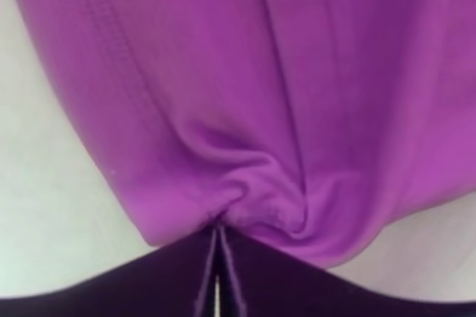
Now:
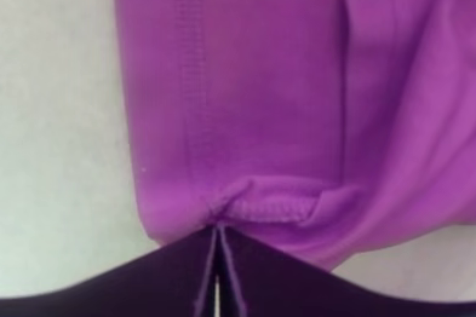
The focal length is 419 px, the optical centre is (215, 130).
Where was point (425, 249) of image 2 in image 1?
[414, 216]
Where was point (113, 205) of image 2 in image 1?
[46, 208]
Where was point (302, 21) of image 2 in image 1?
out of view
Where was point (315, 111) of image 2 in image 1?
[244, 80]
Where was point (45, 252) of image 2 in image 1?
out of view
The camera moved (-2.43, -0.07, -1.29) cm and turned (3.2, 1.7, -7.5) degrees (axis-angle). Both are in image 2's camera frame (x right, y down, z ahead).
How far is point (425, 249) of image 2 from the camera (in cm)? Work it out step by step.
In image 1: (414, 216)
Lens distortion: too large to triangulate
Depth ≈ 16.4 cm
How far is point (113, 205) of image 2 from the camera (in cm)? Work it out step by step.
In image 1: (46, 208)
Lens distortion: too large to triangulate
Depth ≈ 12.4 cm
